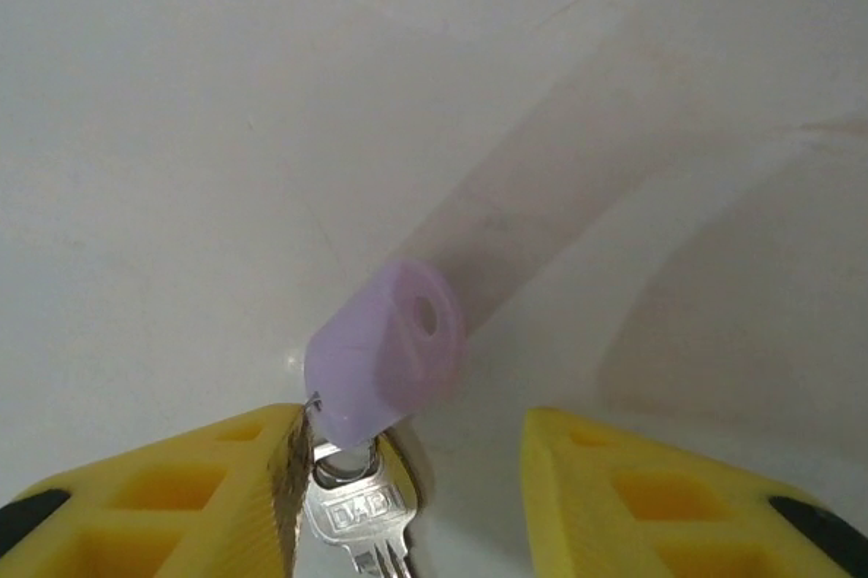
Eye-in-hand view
Measured only along the gripper's pointing direction, how far away from the fingertips is the key?
around 0.7 cm
Shift the hand to face the key: how much over and up or down?
left 1.0 cm; down 2.8 cm
